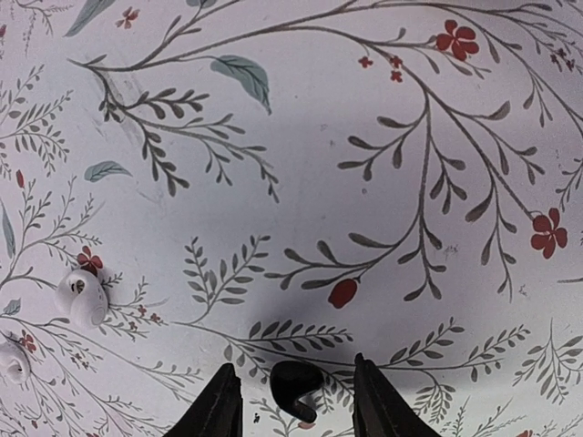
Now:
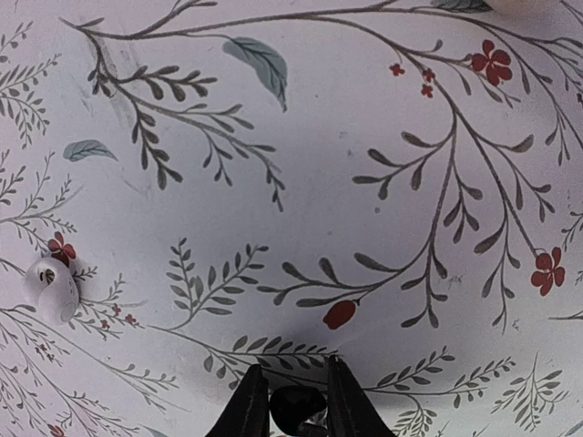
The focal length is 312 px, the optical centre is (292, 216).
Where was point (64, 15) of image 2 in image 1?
[70, 55]
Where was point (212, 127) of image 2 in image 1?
[210, 137]
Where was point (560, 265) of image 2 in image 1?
[560, 226]
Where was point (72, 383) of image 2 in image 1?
[106, 388]
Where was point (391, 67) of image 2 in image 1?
[360, 61]
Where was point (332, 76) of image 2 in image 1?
[307, 77]
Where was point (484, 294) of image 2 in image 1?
[483, 262]
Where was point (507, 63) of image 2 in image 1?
[473, 37]
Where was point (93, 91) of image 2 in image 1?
[104, 119]
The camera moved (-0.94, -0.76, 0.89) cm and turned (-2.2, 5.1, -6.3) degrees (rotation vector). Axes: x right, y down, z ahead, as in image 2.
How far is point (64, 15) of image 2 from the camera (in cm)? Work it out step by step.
In image 1: (70, 55)
Lens distortion: too large to triangulate
Depth ≈ 8.0 cm
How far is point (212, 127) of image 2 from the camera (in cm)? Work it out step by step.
In image 1: (210, 137)
Lens distortion: small
With the camera's turn undone = (210, 137) rotated by (2.2, -5.1, 6.3) degrees = (189, 111)
Disparity in x = 189 - 212 = -23 px
Pixels from centre = 189 - 292 = -103 px
Depth = (focal length * move right - pixels from centre * move ahead) / disparity = (312 * (-0.94) - (-103) * 0.89) / (-23) = (-293.28 - (-91.67)) / (-23) = -201.61 / (-23) = 8.8 cm
